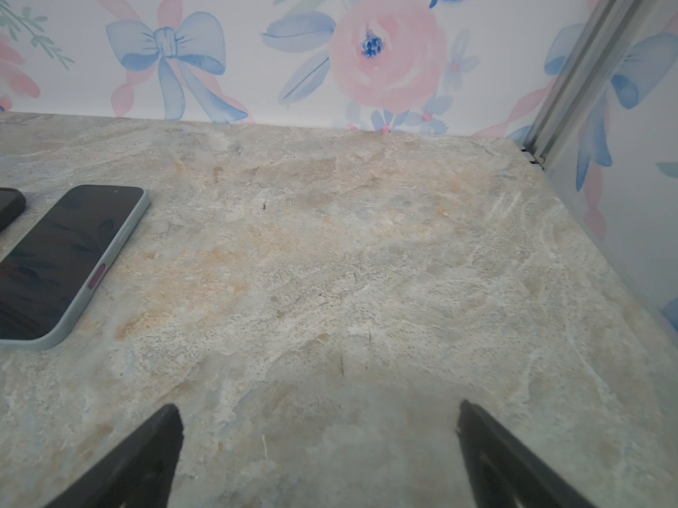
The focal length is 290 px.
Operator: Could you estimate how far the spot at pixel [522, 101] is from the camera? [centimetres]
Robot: It's 41.2 cm away.
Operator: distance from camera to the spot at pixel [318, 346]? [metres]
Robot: 0.194 m or so.
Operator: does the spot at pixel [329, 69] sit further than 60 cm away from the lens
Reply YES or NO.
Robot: NO
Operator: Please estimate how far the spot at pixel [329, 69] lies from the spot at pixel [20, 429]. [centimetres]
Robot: It's about 41.9 cm.
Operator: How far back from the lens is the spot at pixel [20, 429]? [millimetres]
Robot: Approximately 147 mm.
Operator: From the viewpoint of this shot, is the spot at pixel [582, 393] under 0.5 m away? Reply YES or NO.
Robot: YES
